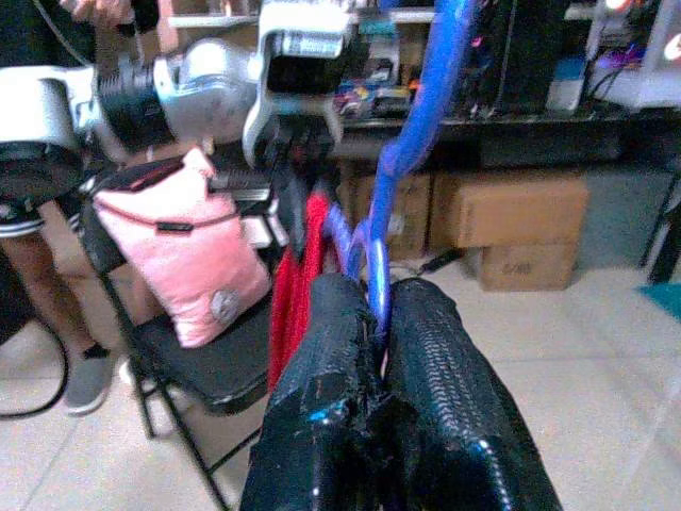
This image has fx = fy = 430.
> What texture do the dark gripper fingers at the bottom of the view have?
They have a shiny surface with a fine, ridged texture.
> Looking at this photo, is pixel (x=44, y=475) or the black folding chair at (x=208, y=373) farther from where the picture was taken? Answer in a sentence.
Given pixel (x=44, y=475) and the black folding chair at (x=208, y=373), the farther one from the lens is pixel (x=44, y=475).
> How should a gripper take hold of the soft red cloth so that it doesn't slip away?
Pinch a fold of it firmly
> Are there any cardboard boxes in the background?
Yes, brown ones
> Please estimate how far the black folding chair at (x=208, y=373) lies from pixel (x=211, y=392). Reply in plain English.
Straight-line distance, the black folding chair at (x=208, y=373) to pixel (x=211, y=392): 2 inches.
